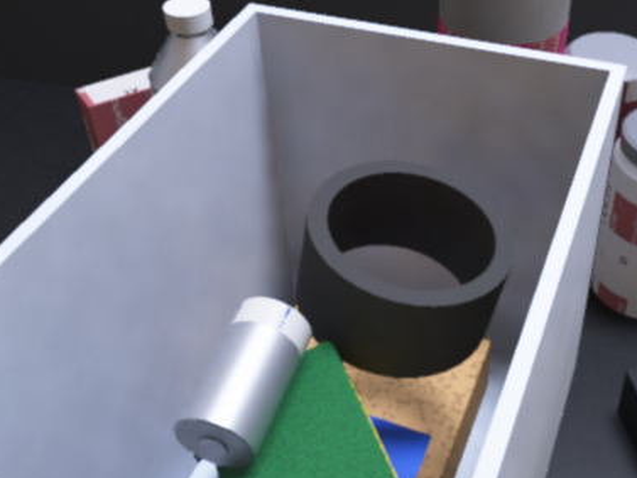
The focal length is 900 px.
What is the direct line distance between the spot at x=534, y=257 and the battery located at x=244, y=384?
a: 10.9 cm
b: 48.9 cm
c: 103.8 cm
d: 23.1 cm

d

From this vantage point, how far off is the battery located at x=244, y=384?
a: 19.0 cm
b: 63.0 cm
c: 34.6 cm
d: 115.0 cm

c

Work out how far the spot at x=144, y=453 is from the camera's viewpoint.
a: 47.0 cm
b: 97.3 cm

a

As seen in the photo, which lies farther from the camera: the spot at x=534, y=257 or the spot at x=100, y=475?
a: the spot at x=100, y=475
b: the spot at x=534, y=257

b

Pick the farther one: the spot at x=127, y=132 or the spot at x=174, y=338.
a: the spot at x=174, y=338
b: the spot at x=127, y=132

a

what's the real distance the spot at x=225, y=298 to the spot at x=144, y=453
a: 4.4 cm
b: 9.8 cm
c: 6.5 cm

b

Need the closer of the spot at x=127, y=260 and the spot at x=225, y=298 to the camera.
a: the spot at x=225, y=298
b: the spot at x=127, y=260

b

